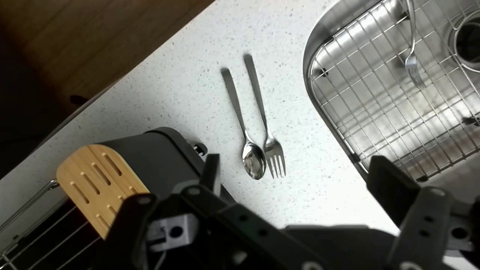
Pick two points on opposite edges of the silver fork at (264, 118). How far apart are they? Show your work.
Real size ~ 17.4 cm
Edges: (248, 54), (278, 172)
Apparent size = sqrt((278 - 248)**2 + (172 - 54)**2) = 122 px
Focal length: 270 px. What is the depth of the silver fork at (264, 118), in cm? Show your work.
Distance from the camera = focal length * real size / apparent size = 270 * 17.4 / 122 = 38.5 cm
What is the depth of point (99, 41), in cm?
140.6
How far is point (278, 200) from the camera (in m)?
0.41
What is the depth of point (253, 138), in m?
0.40
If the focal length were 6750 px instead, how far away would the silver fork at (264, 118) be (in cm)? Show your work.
Distance from the camera = focal length * real size / apparent size = 6750 * 17.4 / 122 = 962.7 cm
